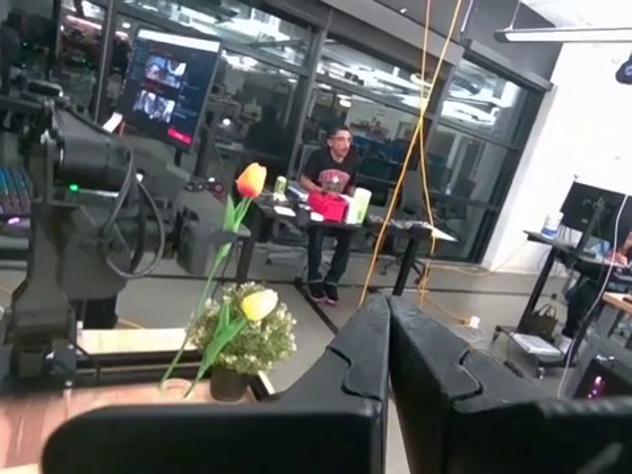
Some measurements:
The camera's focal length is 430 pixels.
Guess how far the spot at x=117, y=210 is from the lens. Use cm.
43 cm.
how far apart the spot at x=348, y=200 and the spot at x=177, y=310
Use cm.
128 cm.
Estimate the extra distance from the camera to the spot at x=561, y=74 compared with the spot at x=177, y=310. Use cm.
222 cm.
